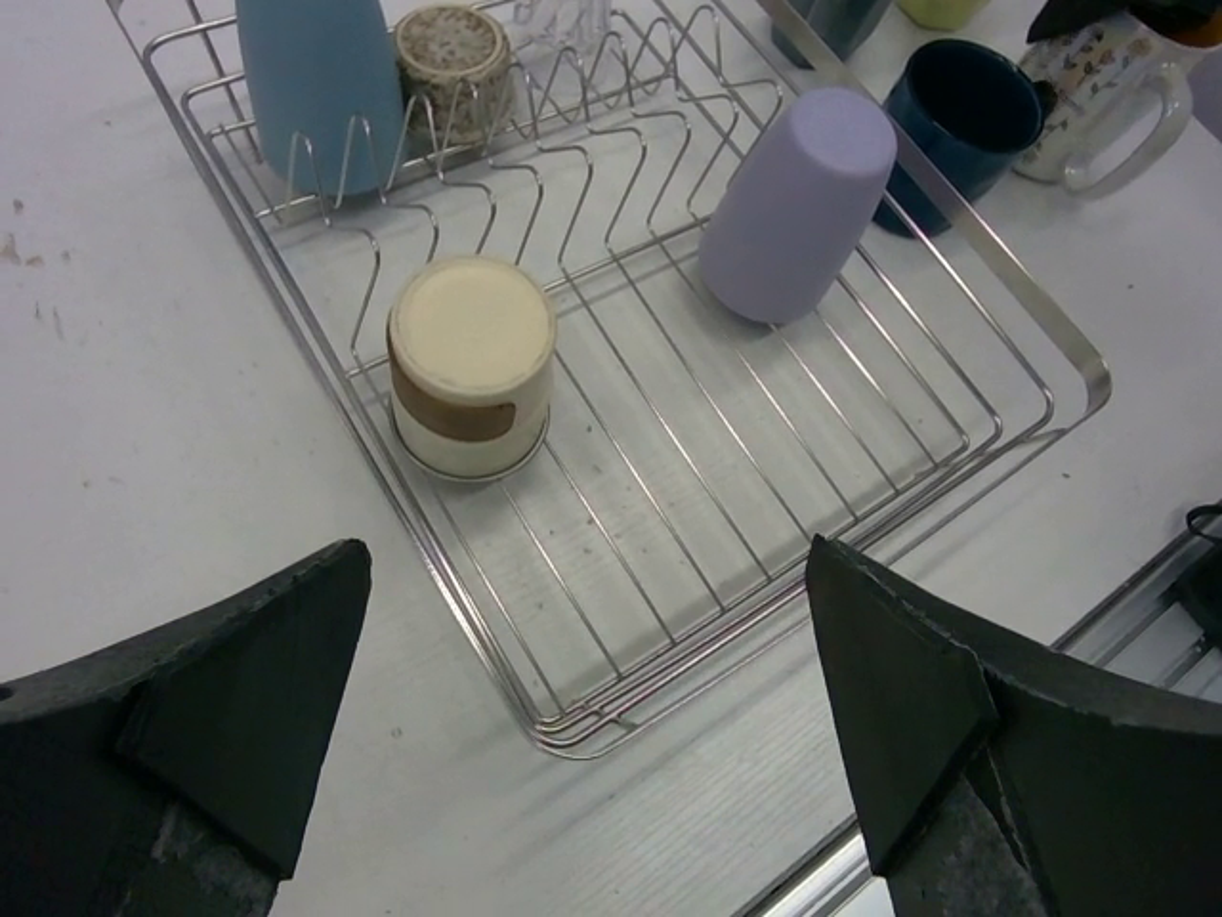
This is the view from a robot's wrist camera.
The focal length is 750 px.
So how long's the lavender cup at pixel (791, 218)? Reply in plain English.
It's 4.8 inches long.
From this photo, how wide is the lavender cup at pixel (791, 218)? Reply in plain English.
Around 2.7 inches, I'd say.
Checking: how far is the rack at pixel (613, 577) from the light blue cup at pixel (316, 56)? Reply in plain English.
I get 11.0 inches.
The rack at pixel (613, 577) is how far from the camera? Reply in plain English.
About 14.8 inches from the camera.
